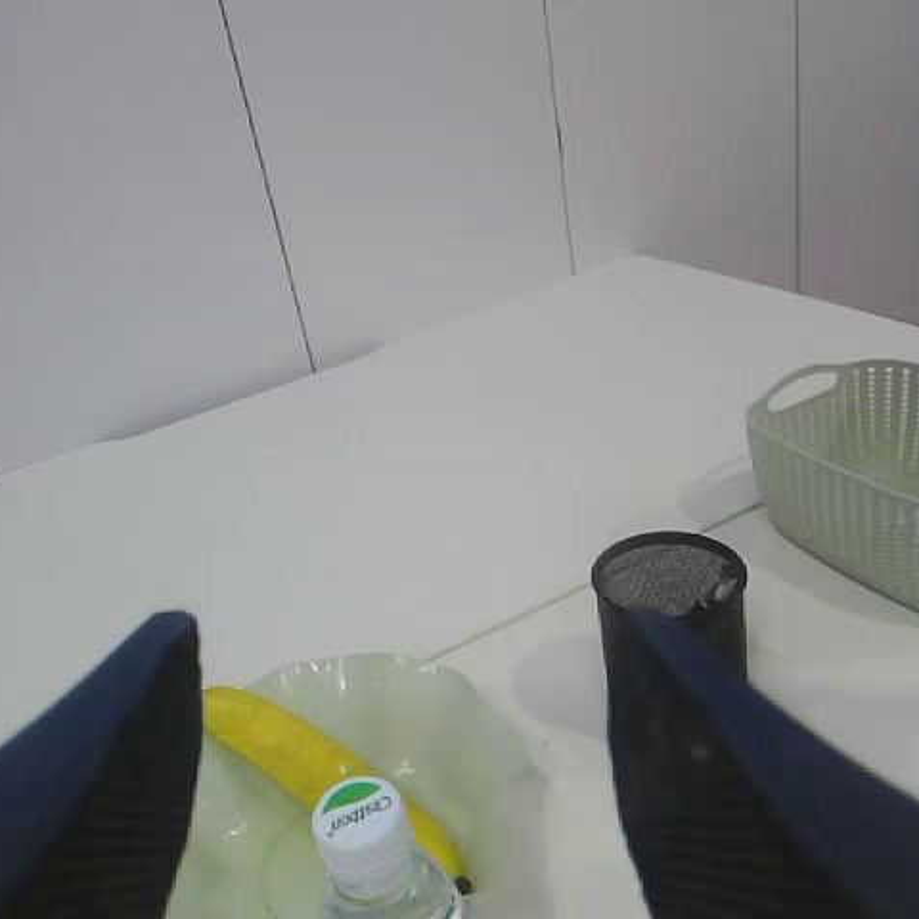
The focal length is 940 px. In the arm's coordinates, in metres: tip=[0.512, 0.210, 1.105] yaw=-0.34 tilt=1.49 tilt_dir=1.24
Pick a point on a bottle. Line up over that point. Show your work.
Bottle: at (381, 879)
Going straight down, the gripper lands: below the image
Gap right in the image ≈ -0.035 m
Gap up in the image ≈ 0.122 m
Image right, in the arm's axes = (cos(yaw), sin(yaw)) = (cos(-0.34), sin(-0.34)) = (0.943, -0.333)
Image up, in the arm's axes = (-sin(yaw), cos(yaw)) = (0.333, 0.943)
Move = gap right × image right + gap up × image up = -0.035 × (0.943, -0.333) + 0.122 × (0.333, 0.943) = (0.008, 0.127) m
Target = tip + move = (0.512, 0.210) + (0.008, 0.127) = (0.520, 0.337) m
Length of the move = √(0.008² + 0.127²) = 0.127 m
Lined up before the move (within 0.02 m)? 0.127 ≥ 0.02, so no
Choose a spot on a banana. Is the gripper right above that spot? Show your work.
Banana: at (290, 747)
Going straight down, the gripper lands: below the image
Gap right in the image ≈ -0.107 m
Gap up in the image ≈ 0.306 m
Image right, in the arm's axes = (cos(yaw), sin(yaw)) = (cos(-0.34), sin(-0.34)) = (0.943, -0.333)
Image up, in the arm's axes = (-sin(yaw), cos(yaw)) = (0.333, 0.943)
Move = gap right × image right + gap up × image up = -0.107 × (0.943, -0.333) + 0.306 × (0.333, 0.943) = (0.001, 0.324) m
Target = tip + move = (0.512, 0.210) + (0.001, 0.324) = (0.513, 0.534) m
Length of the move = √(0.001² + 0.324²) = 0.324 m
Lined up (within 0.02 m)? 0.324 ≥ 0.02, so no
